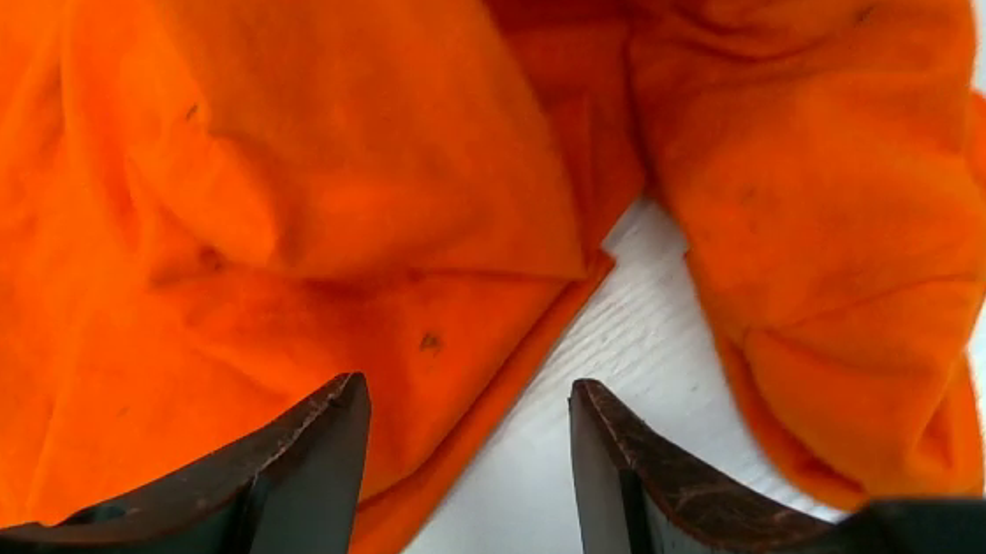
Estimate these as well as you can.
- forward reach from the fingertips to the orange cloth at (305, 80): 56 millimetres
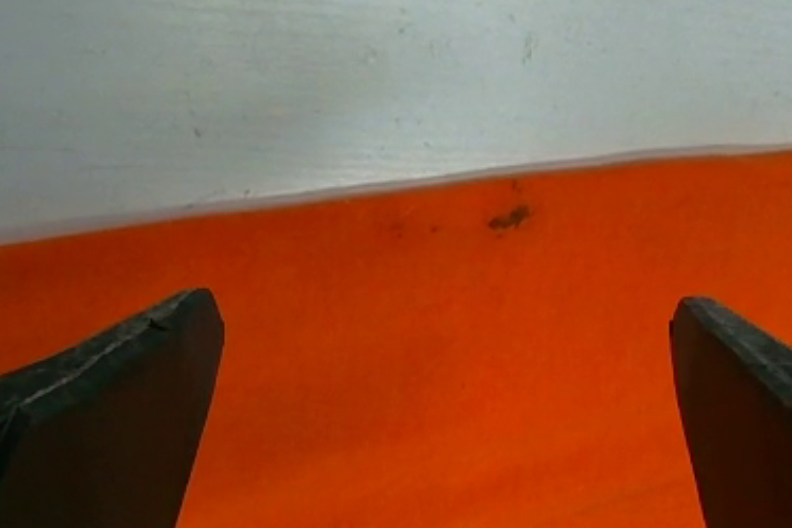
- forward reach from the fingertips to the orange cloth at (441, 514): 8 millimetres
